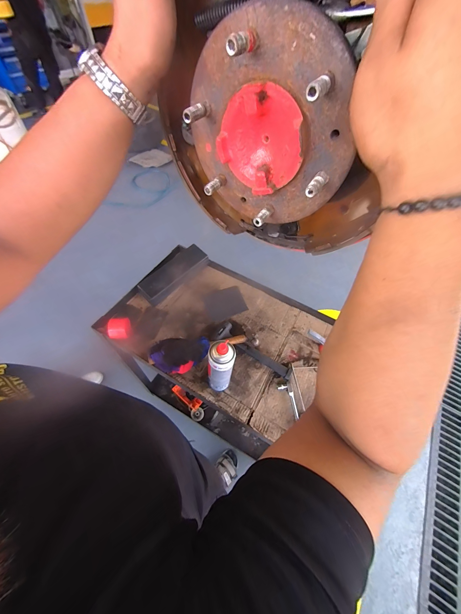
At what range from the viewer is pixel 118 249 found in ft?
7.405

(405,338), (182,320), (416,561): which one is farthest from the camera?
(416,561)

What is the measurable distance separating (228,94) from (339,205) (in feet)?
0.544

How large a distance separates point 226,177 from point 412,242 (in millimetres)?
221

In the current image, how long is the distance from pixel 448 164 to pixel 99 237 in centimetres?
257.3

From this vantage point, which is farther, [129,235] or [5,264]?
[129,235]

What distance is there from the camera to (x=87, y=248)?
2168mm

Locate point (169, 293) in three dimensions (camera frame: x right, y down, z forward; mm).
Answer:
(-225, -49, 871)

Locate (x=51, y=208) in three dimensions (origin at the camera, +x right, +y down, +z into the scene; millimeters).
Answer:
(-207, -114, 273)

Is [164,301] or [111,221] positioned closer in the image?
[164,301]

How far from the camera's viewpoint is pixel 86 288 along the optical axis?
201.6cm

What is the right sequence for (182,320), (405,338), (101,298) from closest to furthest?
(405,338)
(182,320)
(101,298)

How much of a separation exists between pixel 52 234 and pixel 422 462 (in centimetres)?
184.6

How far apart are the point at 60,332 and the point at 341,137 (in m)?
2.089

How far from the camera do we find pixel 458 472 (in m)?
1.279

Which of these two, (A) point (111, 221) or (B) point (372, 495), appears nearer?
(B) point (372, 495)

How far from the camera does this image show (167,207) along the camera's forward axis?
250.5 cm

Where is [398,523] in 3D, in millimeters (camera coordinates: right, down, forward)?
(812, 1052, 1144)

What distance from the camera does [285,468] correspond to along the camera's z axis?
0.190 metres

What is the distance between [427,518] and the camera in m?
1.142

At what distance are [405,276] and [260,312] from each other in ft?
2.327

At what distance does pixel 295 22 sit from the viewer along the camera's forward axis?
0.170m

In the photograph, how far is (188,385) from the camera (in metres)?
0.675
